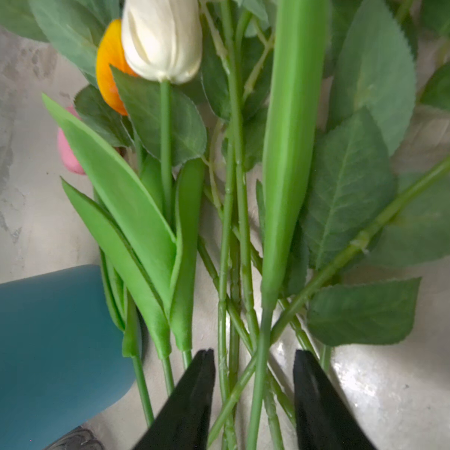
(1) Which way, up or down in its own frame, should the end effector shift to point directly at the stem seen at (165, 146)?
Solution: up
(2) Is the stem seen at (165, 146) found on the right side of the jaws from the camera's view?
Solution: nope
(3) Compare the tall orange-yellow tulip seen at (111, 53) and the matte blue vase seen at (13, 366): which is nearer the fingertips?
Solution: the matte blue vase
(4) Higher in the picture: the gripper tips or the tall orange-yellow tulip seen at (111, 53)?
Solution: the tall orange-yellow tulip seen at (111, 53)
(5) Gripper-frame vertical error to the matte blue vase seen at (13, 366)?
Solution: down 2.5 centimeters
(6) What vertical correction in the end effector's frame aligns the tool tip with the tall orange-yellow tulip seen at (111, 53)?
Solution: up 10.2 centimeters
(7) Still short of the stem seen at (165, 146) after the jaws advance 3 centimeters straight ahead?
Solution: yep
